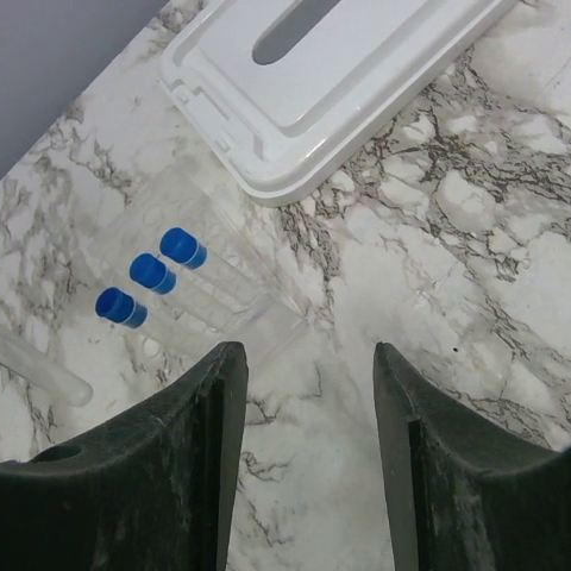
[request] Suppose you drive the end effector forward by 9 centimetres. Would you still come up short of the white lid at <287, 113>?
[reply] yes
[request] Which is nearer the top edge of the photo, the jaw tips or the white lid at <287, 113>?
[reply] The white lid at <287, 113> is closer to the top edge than the jaw tips.
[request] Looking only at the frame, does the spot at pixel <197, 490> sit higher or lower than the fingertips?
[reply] In the frame, the spot at pixel <197, 490> appears lower than the fingertips.
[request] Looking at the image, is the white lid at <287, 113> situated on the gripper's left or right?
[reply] Left, as far as I can tell.
